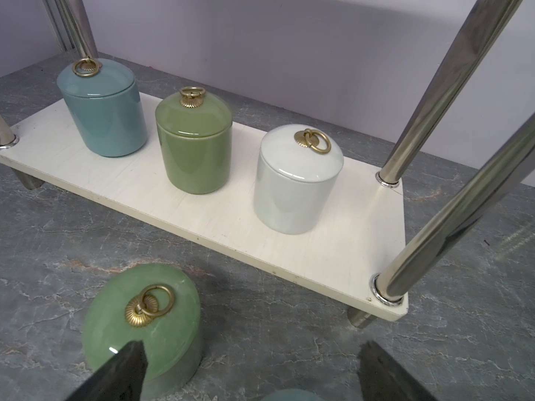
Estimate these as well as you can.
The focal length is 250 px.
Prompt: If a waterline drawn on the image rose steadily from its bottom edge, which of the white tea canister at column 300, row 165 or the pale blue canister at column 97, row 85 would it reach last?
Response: the pale blue canister

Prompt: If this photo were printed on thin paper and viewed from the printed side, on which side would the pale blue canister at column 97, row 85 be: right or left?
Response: left

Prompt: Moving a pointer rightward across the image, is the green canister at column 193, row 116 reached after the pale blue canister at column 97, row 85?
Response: yes

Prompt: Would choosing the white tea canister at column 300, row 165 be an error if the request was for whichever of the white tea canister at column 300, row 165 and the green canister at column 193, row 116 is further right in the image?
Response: no

